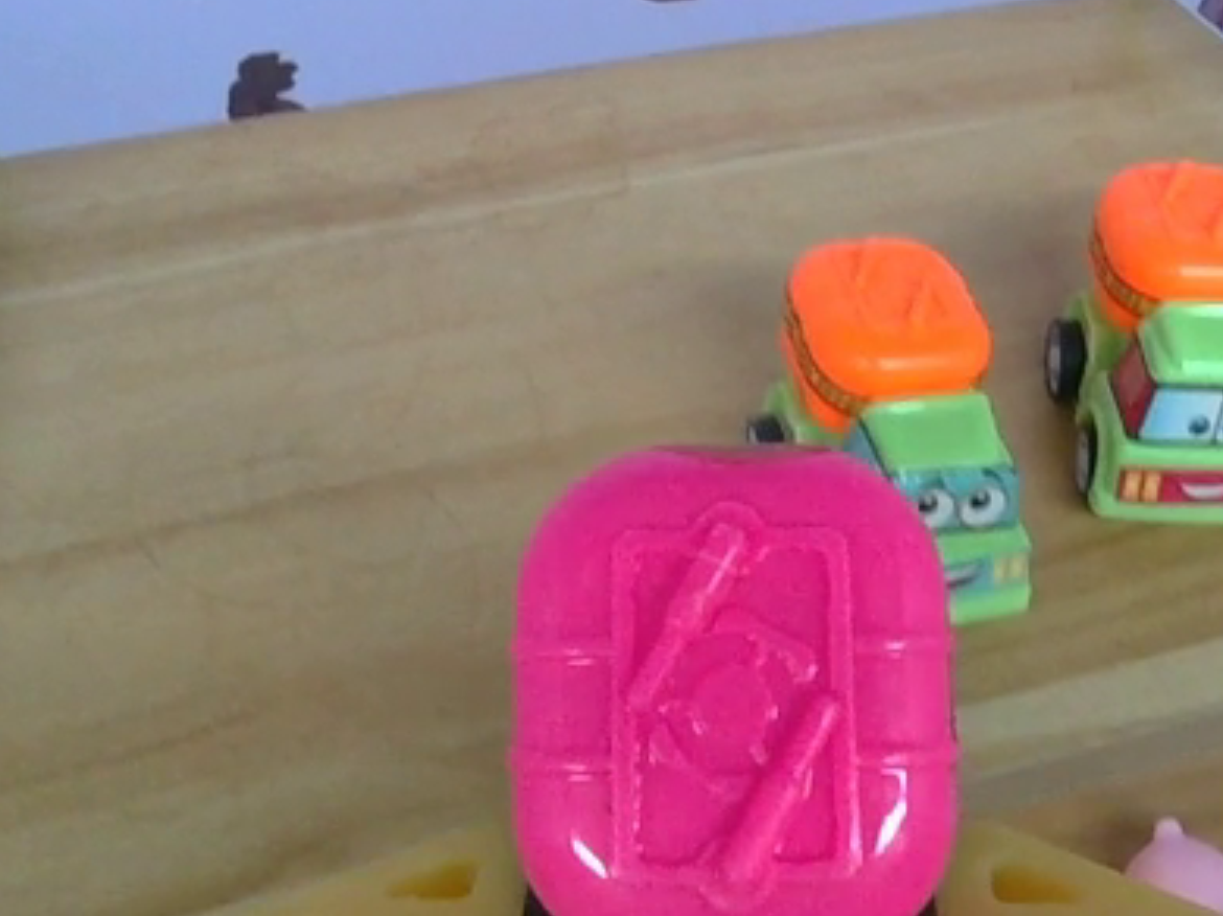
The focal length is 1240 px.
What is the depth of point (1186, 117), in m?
0.267
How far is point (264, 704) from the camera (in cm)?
16.4
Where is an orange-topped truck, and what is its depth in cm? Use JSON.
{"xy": [1168, 356], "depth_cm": 16.7}
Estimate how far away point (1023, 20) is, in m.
0.301
